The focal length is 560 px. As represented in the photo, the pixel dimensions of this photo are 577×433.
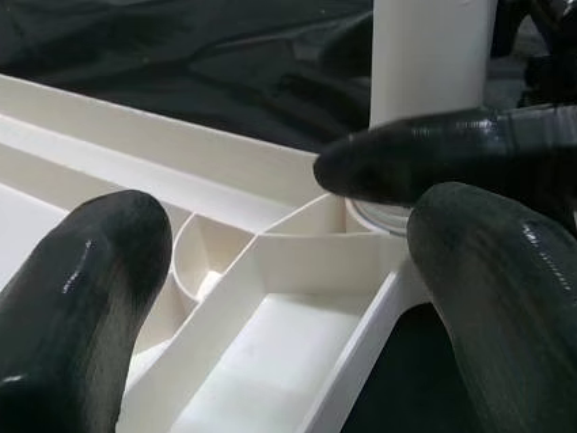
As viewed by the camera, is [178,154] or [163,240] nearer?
[163,240]

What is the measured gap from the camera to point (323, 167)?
171 mm

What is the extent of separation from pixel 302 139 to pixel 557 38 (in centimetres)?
14.3

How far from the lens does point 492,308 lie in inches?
2.91

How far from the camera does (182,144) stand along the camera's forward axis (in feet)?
0.864

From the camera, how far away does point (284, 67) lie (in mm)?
326

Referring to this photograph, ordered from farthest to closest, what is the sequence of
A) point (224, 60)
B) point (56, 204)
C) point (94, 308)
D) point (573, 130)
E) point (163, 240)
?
point (224, 60)
point (56, 204)
point (573, 130)
point (163, 240)
point (94, 308)

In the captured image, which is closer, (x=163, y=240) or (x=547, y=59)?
(x=163, y=240)

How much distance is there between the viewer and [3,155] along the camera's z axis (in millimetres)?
281

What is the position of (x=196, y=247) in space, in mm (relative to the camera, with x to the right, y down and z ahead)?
(-35, 12, 213)

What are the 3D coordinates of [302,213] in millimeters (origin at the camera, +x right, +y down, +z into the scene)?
(5, -1, 202)

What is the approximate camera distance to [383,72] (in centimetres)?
16.6

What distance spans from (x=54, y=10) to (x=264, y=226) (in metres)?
0.338

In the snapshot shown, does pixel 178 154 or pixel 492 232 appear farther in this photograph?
pixel 178 154

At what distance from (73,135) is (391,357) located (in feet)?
0.736

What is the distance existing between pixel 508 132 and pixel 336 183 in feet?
0.165

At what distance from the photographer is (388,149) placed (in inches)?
6.10

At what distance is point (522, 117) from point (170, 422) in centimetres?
13.3

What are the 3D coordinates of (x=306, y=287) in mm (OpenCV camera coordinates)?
(7, 26, 204)

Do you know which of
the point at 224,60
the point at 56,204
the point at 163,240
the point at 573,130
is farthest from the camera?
the point at 224,60

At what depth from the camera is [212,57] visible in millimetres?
355

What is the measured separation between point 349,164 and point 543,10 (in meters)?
0.071

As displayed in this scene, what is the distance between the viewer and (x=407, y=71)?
0.159m
